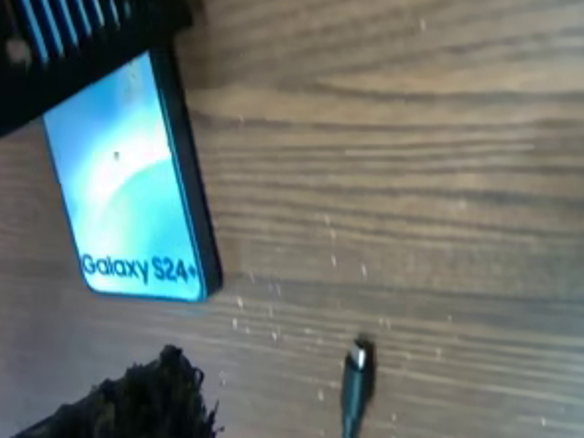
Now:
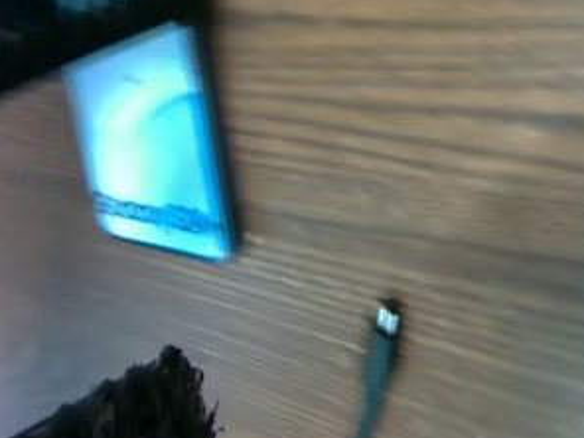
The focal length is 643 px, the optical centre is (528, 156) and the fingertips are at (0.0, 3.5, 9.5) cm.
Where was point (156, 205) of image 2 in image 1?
[138, 259]
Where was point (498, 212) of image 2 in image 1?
[444, 265]
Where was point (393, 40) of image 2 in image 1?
[352, 139]
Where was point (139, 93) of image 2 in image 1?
[123, 166]
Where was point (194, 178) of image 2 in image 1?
[174, 230]
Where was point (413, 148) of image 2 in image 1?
[372, 221]
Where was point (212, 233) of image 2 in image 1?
[190, 279]
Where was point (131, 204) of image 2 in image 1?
[114, 261]
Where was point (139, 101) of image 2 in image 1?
[123, 173]
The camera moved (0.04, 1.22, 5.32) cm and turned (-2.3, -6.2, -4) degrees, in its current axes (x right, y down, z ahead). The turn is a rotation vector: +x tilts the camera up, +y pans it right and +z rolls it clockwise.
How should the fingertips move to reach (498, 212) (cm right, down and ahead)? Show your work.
Same point in image 1: (444, 265)
Lens distortion: small
Without the rotation = (444, 265) rotated by (2.3, 6.2, 4) degrees = (508, 234)
Shift in y = 234 − 212 = 22 px
Pixels from centre = 234 − 156 = 78 px
Depth = (focal length × move down − pixels from centre × move ahead) ÷ shift = (643 × 1.22 − 78 × 5.32) ÷ 22 = (784.46 − 414.96) ÷ 22 = 369.5 ÷ 22 = 16.8 cm
Right of the camera = (x − centre x) × depth ÷ focal length = (498 − 528) × 16.8 ÷ 643 = -0.8 cm
Down from the camera = (y − centre y) × depth ÷ focal length = (212 − 156) × 16.8 ÷ 643 = 1.5 cm
Offset = (right, down, depth) − fingertips = (-0.8, 1.5, 16.8) − (0.0, 3.5, 9.5) = (-0.8, -2.0, 7.3) cm
Between the fingers? no
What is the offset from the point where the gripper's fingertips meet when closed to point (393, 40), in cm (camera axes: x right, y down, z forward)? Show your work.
Same point in image 1: (352, 139)
Lens distortion: small
Without the rotation = (352, 139) rotated by (2.3, 6.2, 4) degrees = (427, 104)
Shift in y = 104 − 40 = 64 px
Pixels from centre = 104 − 156 = -52 px
Depth = (focal length × move down − pixels from centre × move ahead) ÷ shift = (643 × 1.22 − (-52) × 5.32) ÷ 64 = (784.46 − (-276.64)) ÷ 64 = 1061.1 ÷ 64 = 16.6 cm
Right of the camera = (x − centre x) × depth ÷ focal length = (393 − 528) × 16.6 ÷ 643 = -3.5 cm
Down from the camera = (y − centre y) × depth ÷ focal length = (40 − 156) × 16.6 ÷ 643 = -3.0 cm
Offset = (right, down, depth) − fingertips = (-3.5, -3.0, 16.6) − (0.0, 3.5, 9.5) = (-3.5, -6.5, 7.1) cm
Between the fingers? no
